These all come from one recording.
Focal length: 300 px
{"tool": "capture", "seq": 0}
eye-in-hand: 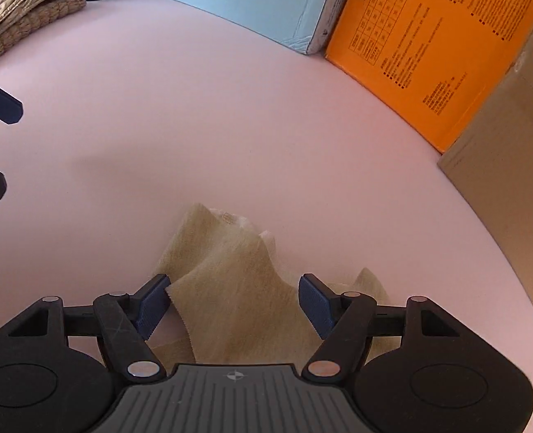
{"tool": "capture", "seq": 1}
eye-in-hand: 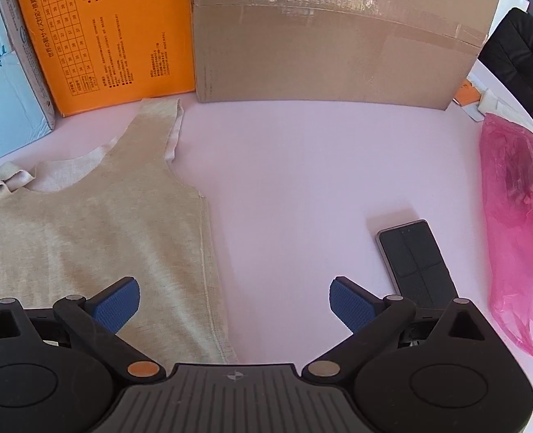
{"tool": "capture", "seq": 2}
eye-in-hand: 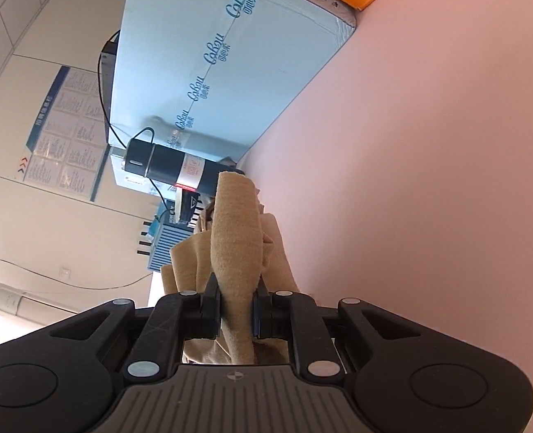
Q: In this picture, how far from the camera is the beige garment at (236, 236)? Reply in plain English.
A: The distance from the camera to the beige garment at (236, 236) is 4.7 inches.
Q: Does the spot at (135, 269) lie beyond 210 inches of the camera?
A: Nope
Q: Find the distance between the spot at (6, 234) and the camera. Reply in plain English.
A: The depth of the spot at (6, 234) is 72.9 inches.
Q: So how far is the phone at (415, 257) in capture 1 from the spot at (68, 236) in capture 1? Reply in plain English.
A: A string stretched from the phone at (415, 257) in capture 1 to the spot at (68, 236) in capture 1 would measure 13.8 inches.
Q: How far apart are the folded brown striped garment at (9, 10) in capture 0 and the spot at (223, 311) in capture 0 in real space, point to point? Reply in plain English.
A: The straight-line distance between the folded brown striped garment at (9, 10) in capture 0 and the spot at (223, 311) in capture 0 is 17.7 inches.
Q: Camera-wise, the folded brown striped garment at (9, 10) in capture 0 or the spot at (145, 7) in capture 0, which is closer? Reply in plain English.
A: Of the folded brown striped garment at (9, 10) in capture 0 and the spot at (145, 7) in capture 0, the shallower in depth is the folded brown striped garment at (9, 10) in capture 0.
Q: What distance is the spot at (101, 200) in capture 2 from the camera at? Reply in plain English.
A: Measured from the camera, the spot at (101, 200) in capture 2 is 89.1 inches away.
